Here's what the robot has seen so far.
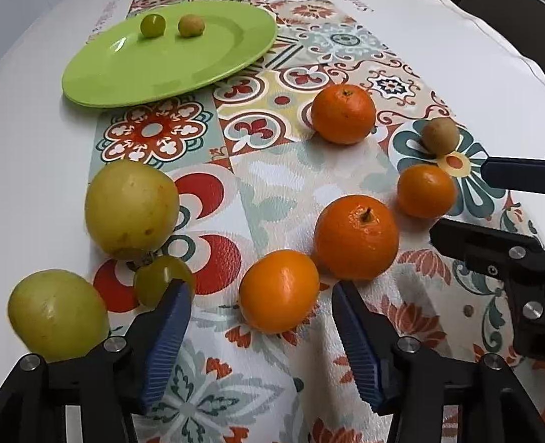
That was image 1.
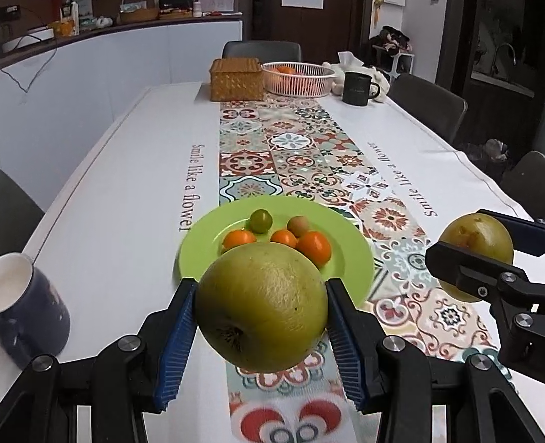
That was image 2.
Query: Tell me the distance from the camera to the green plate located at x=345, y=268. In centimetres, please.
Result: 33.8 cm
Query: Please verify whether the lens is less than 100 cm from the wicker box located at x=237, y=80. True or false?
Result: True
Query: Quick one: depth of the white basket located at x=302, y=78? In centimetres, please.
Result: 85.0 cm
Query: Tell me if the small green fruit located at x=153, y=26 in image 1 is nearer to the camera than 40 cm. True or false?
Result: True
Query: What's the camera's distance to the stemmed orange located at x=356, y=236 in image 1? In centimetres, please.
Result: 12.4 cm
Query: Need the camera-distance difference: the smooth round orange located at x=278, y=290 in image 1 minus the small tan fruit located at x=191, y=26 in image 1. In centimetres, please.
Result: -14.1 cm
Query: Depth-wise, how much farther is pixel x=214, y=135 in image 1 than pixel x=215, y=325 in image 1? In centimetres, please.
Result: 6.3 cm
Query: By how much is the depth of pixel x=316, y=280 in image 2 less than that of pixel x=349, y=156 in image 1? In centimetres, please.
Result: 8.7 cm
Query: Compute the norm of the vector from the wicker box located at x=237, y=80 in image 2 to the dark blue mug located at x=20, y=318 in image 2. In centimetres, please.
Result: 79.8 cm
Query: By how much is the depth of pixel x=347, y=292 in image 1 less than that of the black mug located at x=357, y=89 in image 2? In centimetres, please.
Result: 74.0 cm
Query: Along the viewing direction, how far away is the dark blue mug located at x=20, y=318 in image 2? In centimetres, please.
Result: 18.3 cm
